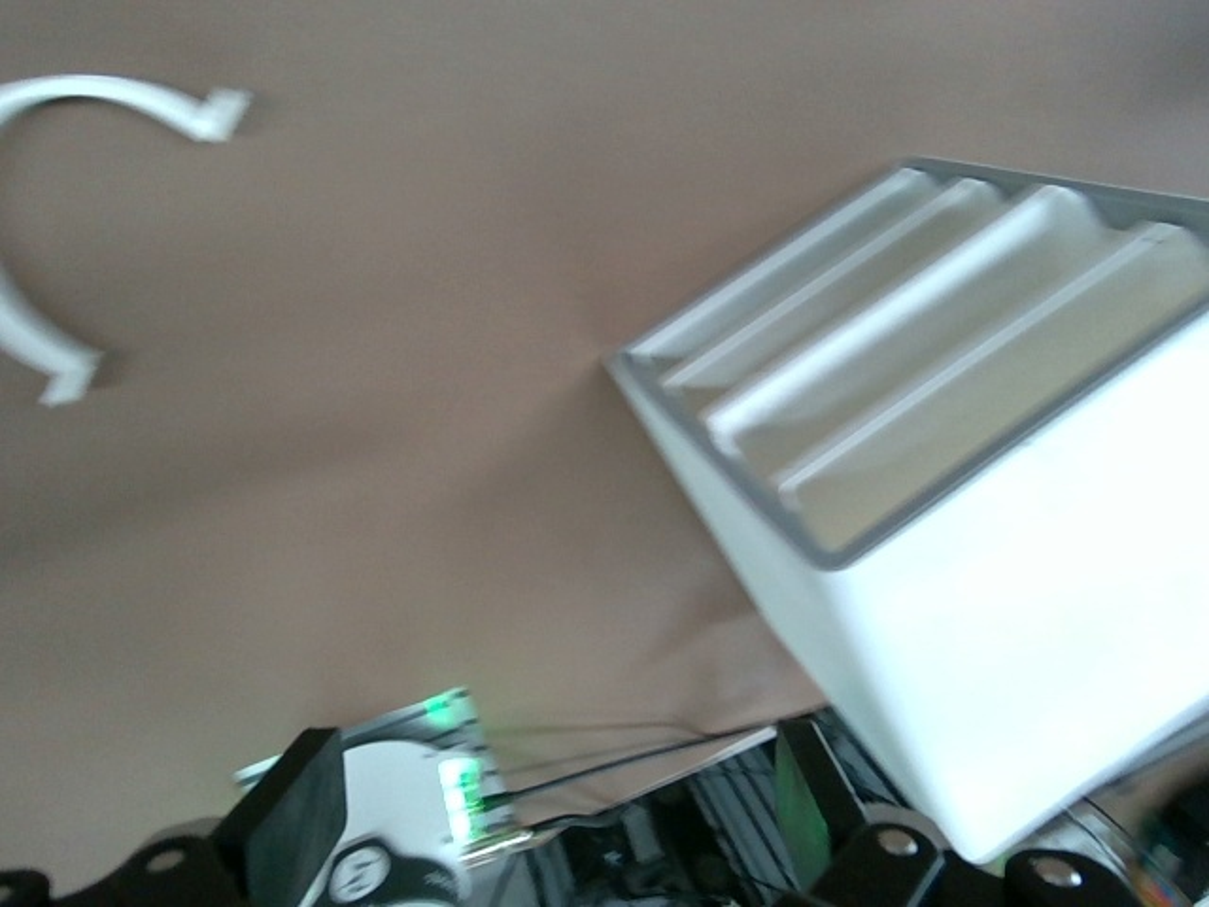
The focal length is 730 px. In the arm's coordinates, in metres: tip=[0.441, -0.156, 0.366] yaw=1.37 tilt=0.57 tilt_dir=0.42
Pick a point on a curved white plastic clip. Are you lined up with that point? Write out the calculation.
Curved white plastic clip: pixel (31, 339)
Going straight down, the gripper lands at: (389, 280)
Gap right in the image ≈ -0.193 m
Gap up in the image ≈ -0.003 m
Image right, in the arm's axes = (cos(yaw), sin(yaw)) = (cos(1.37), sin(1.37)) = (0.199, 0.980)
Image up, in the arm's axes = (-sin(yaw), cos(yaw)) = (-0.980, 0.199)
Move = gap right × image right + gap up × image up = -0.193 × (0.199, 0.980) + (-0.003) × (-0.980, 0.199) = (-0.035, -0.190) m
Goal = tip + move = (0.441, -0.156) + (-0.035, -0.190) = (0.406, -0.346) m
Length of the move = √((-0.035)² + (-0.190)²) = 0.193 m
Lined up (within 0.02 m)? 0.193 ≥ 0.02, so no
